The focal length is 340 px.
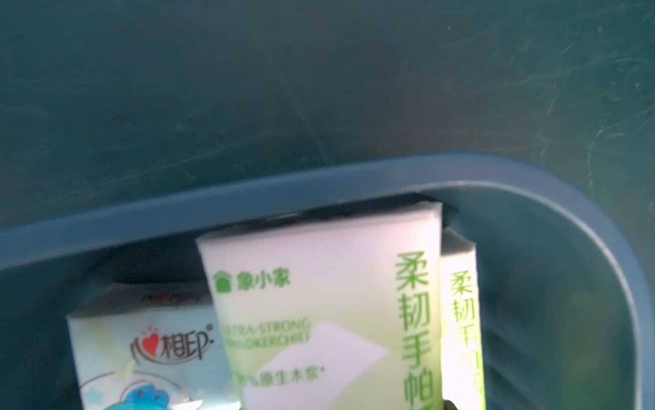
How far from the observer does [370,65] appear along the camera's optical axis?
0.118 meters

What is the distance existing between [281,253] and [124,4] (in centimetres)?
9.4

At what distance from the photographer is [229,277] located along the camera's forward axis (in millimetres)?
74

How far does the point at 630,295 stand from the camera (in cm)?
6.1

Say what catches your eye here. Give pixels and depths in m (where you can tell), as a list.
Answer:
- storage box (555, 183)
- green pack (321, 305): 0.073 m

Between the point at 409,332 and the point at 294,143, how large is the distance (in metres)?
0.073

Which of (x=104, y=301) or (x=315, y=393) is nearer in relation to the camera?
(x=315, y=393)

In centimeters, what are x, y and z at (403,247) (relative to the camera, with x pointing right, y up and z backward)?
(1.7, -0.9, -7.2)

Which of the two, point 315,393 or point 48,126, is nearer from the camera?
point 315,393

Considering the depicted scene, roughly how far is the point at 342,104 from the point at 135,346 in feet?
0.314

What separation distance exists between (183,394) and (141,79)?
9.3cm

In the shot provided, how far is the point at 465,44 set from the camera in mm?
119

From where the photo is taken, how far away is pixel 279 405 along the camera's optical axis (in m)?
0.076

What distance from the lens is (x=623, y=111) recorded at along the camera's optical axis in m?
0.126

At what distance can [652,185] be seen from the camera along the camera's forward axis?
13.2cm

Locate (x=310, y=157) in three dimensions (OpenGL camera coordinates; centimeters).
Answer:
(-0.6, 1.5, -12.2)

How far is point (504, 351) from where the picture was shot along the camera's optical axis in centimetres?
10.9
